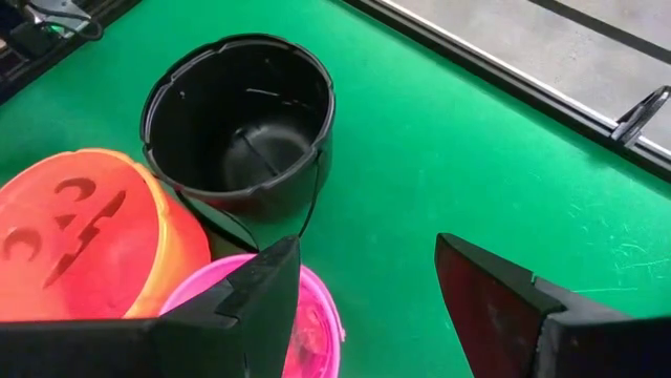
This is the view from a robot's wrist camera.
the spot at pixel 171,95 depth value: 13.1 in
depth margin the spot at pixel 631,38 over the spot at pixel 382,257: 45.0 in
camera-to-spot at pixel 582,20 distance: 62.5 in
